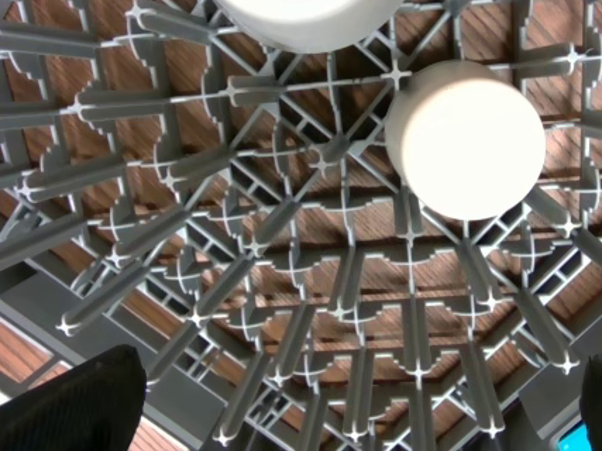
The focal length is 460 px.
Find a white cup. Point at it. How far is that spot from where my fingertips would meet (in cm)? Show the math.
Where the fingertips would meet: pixel (360, 372), depth ≈ 9.5 cm
White cup: pixel (465, 136), depth ≈ 17.8 cm
Forward = object depth - fingertip depth = 17.8 - 9.5 = 8.3 cm
Right of the fingertips ≈ 4.0 cm
Down from the fingertips ≈ -6.2 cm
Distance = sqrt(forward^2 + right^2 + down^2) = sqrt(8.3^2 + 4.0^2 + (-6.2)^2) = 11.1 cm
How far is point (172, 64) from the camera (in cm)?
28.8
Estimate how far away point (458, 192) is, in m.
0.18
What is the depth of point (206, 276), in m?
0.32
